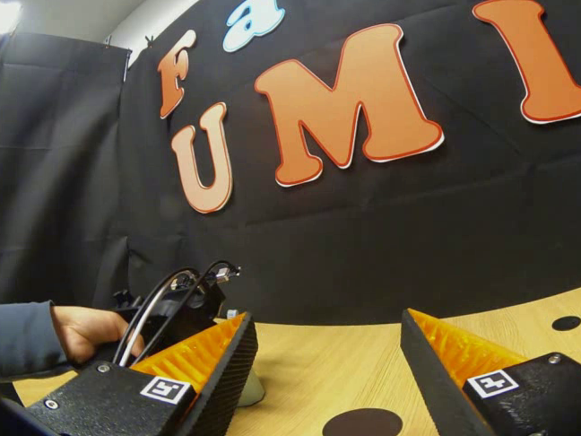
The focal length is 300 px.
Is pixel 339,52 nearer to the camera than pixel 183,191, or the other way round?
Pixel 339,52.
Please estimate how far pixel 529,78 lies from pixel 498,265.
38.3 cm.
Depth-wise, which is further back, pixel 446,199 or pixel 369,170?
Pixel 369,170.
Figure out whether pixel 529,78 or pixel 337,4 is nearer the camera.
Pixel 529,78.
